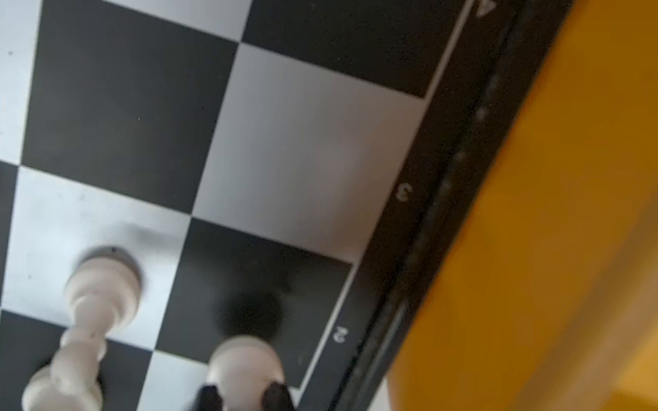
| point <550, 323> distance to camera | 3 in |
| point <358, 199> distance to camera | 4 in |
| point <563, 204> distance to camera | 3 in |
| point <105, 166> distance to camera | 4 in |
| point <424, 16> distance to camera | 4 in |
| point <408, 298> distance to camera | 5 in |
